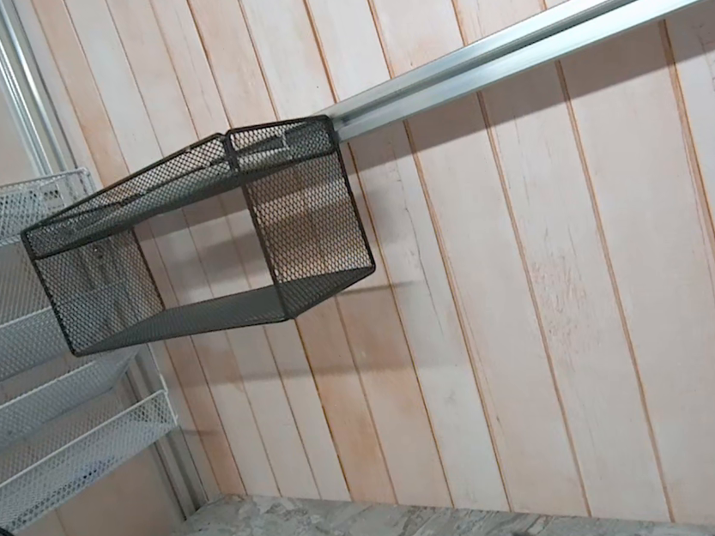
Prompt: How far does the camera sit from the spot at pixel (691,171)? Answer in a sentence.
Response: In this image, the depth of the spot at pixel (691,171) is roughly 373 mm.

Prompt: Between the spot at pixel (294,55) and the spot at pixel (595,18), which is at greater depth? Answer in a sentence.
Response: Of the spot at pixel (294,55) and the spot at pixel (595,18), the one with the larger depth is the spot at pixel (294,55).

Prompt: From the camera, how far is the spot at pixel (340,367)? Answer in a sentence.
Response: Measured from the camera, the spot at pixel (340,367) is 642 mm away.

